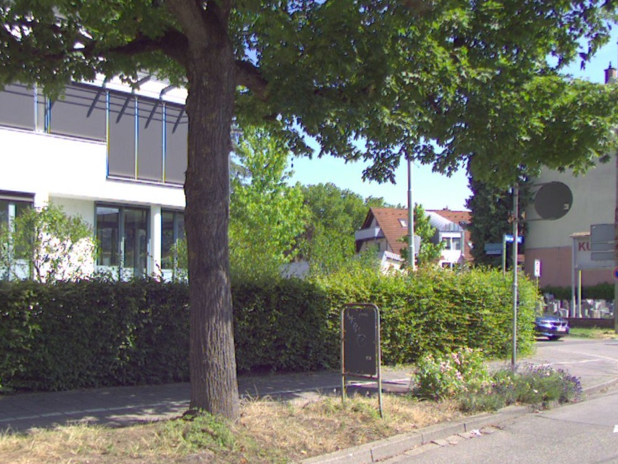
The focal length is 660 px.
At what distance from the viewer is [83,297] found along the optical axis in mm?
8995

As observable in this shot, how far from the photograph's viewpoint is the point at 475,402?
8811mm

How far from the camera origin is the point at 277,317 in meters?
11.7

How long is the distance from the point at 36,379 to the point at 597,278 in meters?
48.3

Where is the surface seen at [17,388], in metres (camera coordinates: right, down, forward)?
(-3.86, 2.00, 8.21)

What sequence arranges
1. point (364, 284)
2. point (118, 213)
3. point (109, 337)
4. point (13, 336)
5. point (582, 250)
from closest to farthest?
point (13, 336)
point (109, 337)
point (364, 284)
point (118, 213)
point (582, 250)

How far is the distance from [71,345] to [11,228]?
6282mm

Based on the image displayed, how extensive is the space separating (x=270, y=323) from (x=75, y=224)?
251 inches

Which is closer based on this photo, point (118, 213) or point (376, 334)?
point (376, 334)

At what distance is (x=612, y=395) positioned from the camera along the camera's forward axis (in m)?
11.5

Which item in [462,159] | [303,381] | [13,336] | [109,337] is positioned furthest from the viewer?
[462,159]

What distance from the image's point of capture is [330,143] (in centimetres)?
719

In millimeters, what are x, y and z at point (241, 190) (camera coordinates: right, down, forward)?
(-2608, -1532, 25630)

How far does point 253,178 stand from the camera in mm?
26636

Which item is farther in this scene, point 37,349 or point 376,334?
point 376,334

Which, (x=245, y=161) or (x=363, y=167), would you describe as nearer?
(x=363, y=167)

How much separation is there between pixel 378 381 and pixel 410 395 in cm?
180

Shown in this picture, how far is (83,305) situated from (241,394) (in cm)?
255

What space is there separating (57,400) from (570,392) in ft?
24.4

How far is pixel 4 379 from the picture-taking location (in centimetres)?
822

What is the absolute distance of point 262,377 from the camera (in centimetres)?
1124

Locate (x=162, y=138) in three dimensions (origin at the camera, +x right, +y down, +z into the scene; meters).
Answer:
(-1.36, -0.84, 6.12)

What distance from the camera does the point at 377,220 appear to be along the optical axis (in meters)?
80.5
